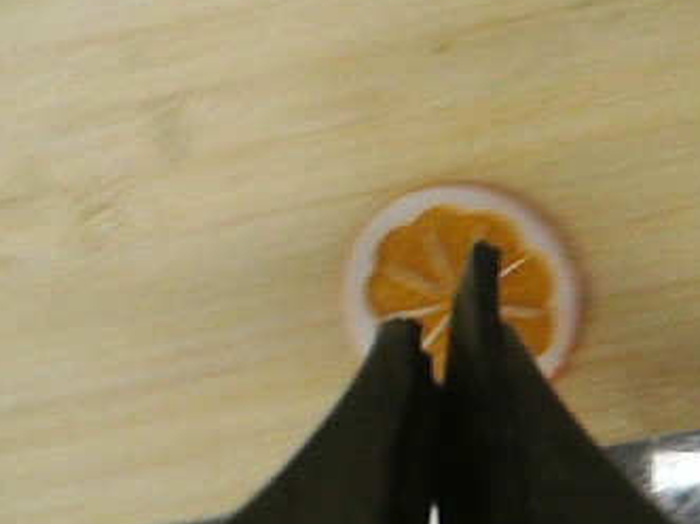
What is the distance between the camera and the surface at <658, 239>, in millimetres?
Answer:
About 247mm.
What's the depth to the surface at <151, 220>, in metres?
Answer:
About 0.275m.
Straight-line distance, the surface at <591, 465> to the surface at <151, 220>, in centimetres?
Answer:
About 20.1cm.
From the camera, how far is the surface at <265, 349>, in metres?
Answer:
About 0.268m.
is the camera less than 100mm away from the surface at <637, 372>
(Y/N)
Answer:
N.
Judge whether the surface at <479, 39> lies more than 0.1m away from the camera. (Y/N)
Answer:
Y.
